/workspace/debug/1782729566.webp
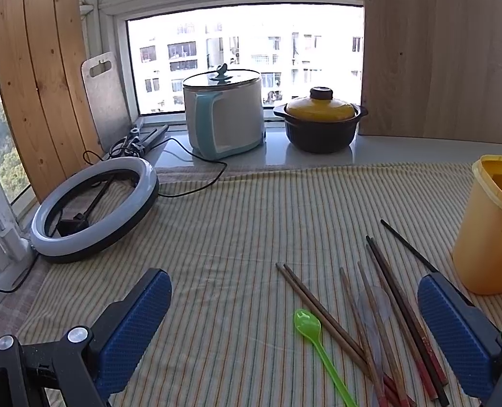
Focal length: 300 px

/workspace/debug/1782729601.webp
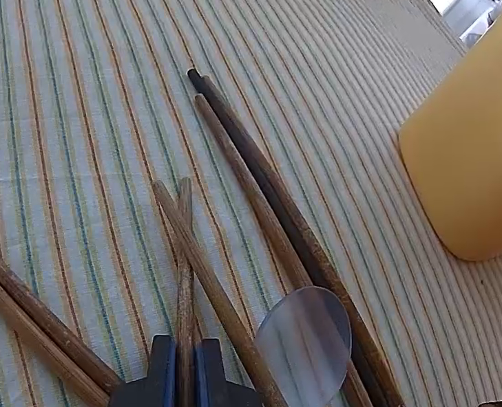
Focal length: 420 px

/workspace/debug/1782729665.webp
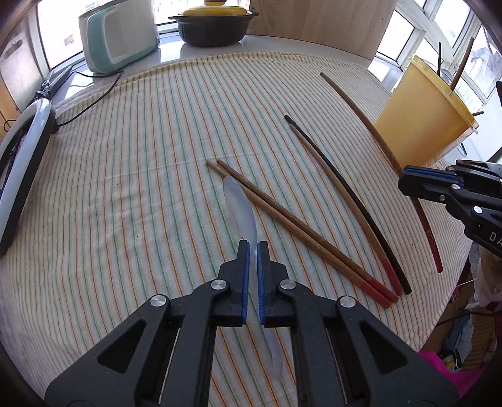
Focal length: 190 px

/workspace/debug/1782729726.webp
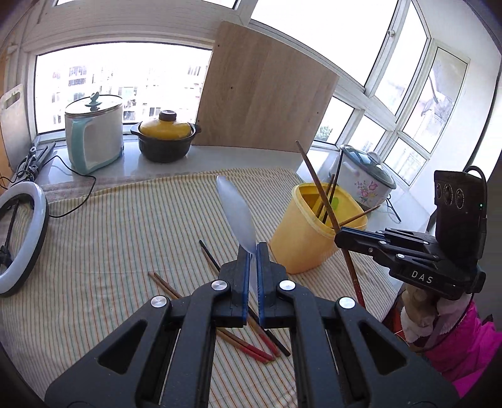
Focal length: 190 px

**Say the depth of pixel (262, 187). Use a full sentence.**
The range from the camera to pixel (262, 187) is 20.9 inches.

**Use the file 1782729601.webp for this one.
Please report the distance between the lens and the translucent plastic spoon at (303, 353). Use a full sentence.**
The depth of the translucent plastic spoon at (303, 353) is 5.4 inches.

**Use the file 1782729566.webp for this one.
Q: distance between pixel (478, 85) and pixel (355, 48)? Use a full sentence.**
Measured point to point, pixel (478, 85) and pixel (355, 48) are 13.3 inches apart.

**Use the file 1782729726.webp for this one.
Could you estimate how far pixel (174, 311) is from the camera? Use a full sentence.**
Pixel (174, 311) sits 2.5 inches from the camera.

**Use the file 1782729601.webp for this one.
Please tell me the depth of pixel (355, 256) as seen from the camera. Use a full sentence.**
From the lens, pixel (355, 256) is about 7.0 inches away.

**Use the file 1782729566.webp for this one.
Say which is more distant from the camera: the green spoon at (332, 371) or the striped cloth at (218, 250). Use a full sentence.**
Given the green spoon at (332, 371) and the striped cloth at (218, 250), the farther one from the lens is the striped cloth.

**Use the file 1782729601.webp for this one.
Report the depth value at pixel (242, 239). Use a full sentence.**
The distance between the lens and pixel (242, 239) is 6.1 inches.

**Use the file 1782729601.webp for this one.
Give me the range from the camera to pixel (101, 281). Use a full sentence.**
The image puts pixel (101, 281) at a depth of 4.8 inches.

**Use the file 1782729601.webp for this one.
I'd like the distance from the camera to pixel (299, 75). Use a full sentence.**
The camera is separated from pixel (299, 75) by 8.8 inches.

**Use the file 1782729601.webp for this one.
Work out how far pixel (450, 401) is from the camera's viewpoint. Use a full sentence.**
The depth at pixel (450, 401) is 6.6 inches.

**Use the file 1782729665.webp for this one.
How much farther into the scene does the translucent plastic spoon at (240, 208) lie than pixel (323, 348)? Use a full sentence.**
From the camera, the translucent plastic spoon at (240, 208) is more distant than pixel (323, 348) by 4.3 inches.

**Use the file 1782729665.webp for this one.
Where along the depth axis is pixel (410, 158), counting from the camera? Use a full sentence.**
From the lens, pixel (410, 158) is about 7.1 inches away.

